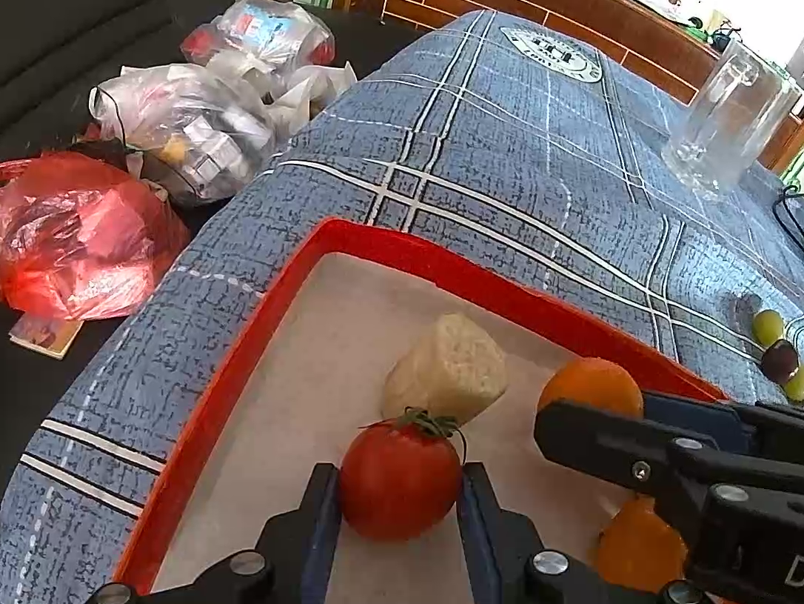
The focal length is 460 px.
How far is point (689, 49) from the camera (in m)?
0.69
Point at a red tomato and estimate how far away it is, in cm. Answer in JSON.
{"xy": [398, 479], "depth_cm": 10.4}
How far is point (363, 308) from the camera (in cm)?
15.4
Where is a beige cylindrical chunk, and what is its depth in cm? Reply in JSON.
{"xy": [446, 377], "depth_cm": 12.1}
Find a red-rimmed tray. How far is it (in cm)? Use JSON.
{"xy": [243, 361], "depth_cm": 12.0}
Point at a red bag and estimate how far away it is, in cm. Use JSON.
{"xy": [73, 236], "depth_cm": 40.0}
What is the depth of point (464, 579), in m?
0.12
